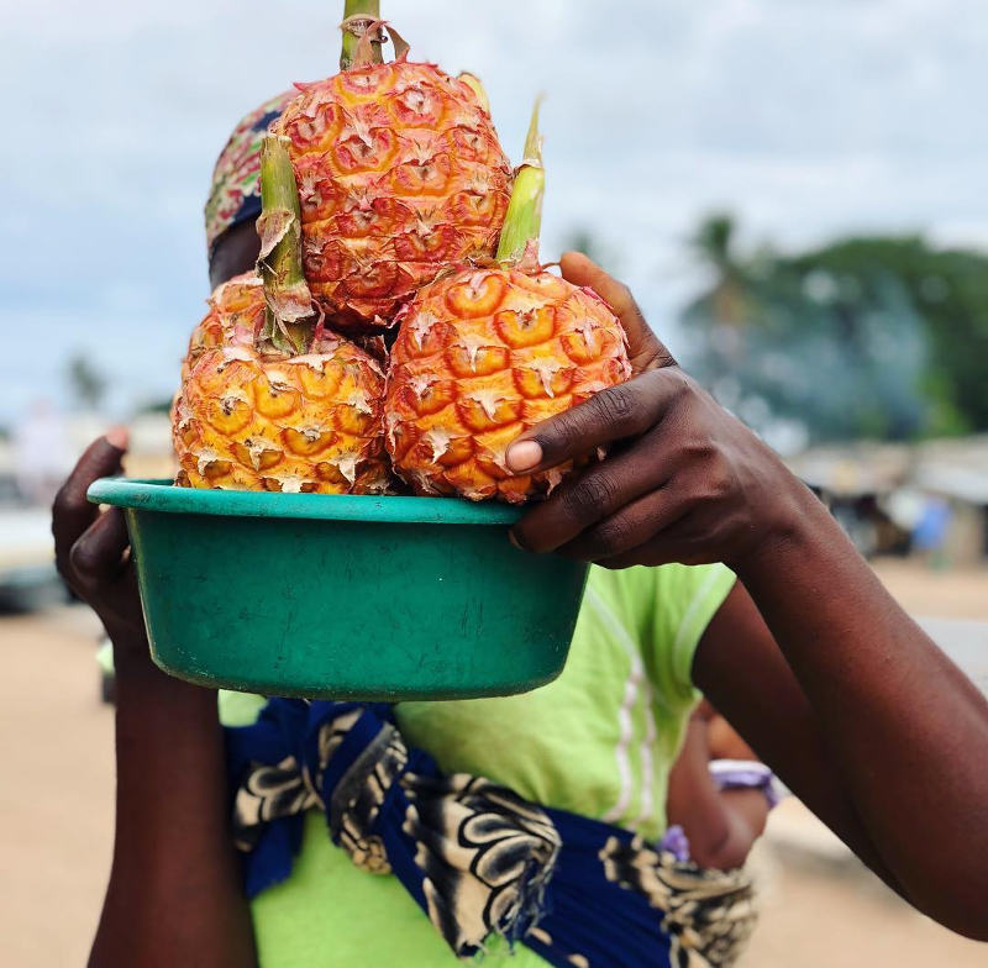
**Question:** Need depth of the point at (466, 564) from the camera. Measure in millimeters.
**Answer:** 790

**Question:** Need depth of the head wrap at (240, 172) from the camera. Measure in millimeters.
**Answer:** 1107

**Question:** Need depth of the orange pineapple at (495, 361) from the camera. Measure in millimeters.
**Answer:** 777

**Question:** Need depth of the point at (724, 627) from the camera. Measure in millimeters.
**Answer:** 1040

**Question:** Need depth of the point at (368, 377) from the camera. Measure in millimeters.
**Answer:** 824

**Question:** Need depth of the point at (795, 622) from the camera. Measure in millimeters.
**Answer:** 866

